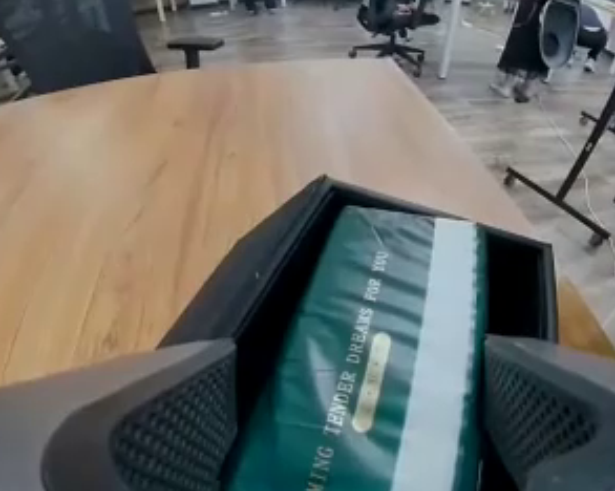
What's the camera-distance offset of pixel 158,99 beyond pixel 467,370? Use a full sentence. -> Taking pixel 467,370 as the reference, pixel 158,99 is farther away by 35.5 cm.
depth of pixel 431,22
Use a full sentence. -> Seen from the camera, pixel 431,22 lies at a depth of 197.4 cm.
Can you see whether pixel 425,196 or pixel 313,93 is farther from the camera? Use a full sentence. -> Of pixel 425,196 and pixel 313,93, the more remote from the camera is pixel 313,93.
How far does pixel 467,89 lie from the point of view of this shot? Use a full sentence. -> The distance between the lens and pixel 467,89 is 208.8 cm.
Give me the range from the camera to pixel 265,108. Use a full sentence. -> The estimated depth of pixel 265,108 from the camera is 40.5 cm.
